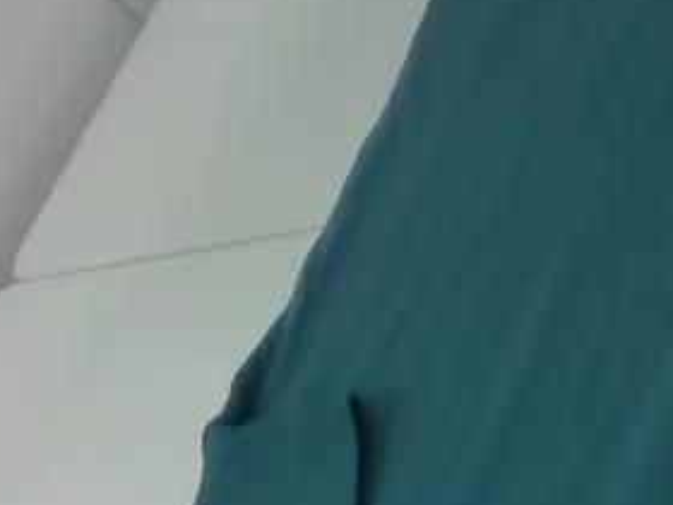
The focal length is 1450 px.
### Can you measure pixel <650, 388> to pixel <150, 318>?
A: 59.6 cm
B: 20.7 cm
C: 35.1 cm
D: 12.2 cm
C

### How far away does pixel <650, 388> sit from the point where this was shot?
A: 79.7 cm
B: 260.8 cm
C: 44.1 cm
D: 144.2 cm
C

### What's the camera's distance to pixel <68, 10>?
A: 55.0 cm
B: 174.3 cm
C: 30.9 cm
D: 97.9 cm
D

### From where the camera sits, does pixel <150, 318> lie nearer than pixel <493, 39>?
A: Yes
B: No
B

